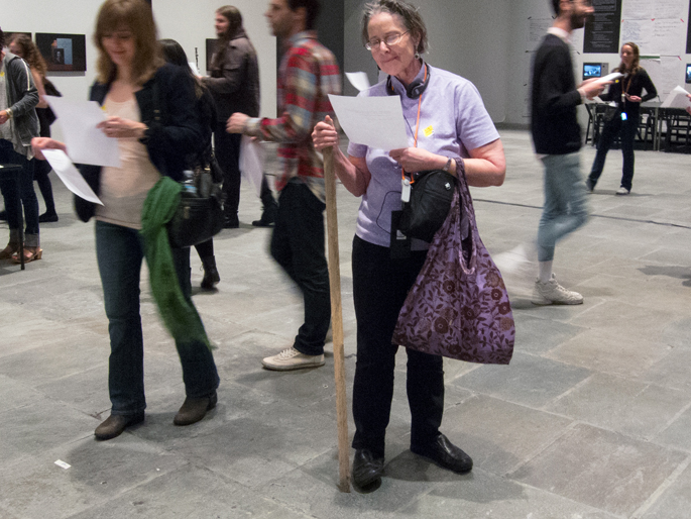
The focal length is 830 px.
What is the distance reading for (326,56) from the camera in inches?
122

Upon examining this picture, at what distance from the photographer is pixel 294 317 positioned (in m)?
4.35

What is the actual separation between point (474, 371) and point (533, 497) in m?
1.10

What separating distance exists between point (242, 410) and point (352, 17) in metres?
11.9

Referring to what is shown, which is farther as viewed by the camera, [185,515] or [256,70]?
[256,70]

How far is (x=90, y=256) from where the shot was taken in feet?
18.5

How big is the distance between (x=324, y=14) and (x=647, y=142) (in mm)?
6076

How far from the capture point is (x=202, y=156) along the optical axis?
295 centimetres

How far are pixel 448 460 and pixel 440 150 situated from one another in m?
1.01

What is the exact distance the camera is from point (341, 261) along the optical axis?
215 inches

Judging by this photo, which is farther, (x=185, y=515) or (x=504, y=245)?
(x=504, y=245)

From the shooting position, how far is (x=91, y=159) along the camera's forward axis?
254 centimetres

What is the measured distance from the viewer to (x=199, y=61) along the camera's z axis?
36.2 ft

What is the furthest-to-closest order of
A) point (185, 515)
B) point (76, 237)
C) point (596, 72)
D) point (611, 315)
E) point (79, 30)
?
1. point (596, 72)
2. point (79, 30)
3. point (76, 237)
4. point (611, 315)
5. point (185, 515)

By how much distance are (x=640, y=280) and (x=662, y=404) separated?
6.53 ft

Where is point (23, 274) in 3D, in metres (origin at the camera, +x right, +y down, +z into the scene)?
(-1.99, 0.09, 5.21)

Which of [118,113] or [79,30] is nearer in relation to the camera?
[118,113]

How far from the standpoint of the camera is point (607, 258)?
563 centimetres

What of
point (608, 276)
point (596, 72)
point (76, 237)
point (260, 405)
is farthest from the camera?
point (596, 72)

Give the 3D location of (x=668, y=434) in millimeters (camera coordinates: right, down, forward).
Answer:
(1137, 615, 2940)

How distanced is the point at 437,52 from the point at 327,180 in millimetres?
13350

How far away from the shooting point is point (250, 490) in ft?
8.42

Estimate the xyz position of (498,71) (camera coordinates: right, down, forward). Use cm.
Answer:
(308, -378, 1658)
